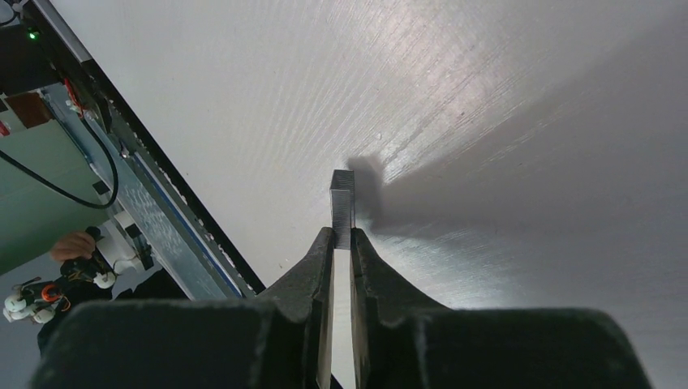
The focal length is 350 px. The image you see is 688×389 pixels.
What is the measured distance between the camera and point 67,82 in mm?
385

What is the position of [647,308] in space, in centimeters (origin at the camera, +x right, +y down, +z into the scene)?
(7.3, 2.8, 8.4)

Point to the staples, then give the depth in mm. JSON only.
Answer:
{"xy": [342, 207], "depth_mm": 135}

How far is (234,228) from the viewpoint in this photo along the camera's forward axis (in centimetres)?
28.3

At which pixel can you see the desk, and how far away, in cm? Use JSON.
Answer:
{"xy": [243, 97], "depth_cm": 16.6}

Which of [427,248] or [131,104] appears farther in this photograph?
[131,104]

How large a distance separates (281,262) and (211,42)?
149 mm

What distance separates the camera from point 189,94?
0.688ft

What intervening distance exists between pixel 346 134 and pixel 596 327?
105mm

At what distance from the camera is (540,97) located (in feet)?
0.250

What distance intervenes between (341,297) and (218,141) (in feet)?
0.400

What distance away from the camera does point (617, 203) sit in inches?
3.00

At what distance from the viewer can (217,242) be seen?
348 mm

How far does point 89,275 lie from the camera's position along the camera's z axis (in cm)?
85.0

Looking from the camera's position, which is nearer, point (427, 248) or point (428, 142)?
point (428, 142)

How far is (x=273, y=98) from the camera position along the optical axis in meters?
0.150

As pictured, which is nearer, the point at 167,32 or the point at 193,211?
the point at 167,32

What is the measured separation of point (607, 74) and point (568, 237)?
0.135ft

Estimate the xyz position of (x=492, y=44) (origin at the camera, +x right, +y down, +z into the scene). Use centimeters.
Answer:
(3.2, -3.4, 7.8)
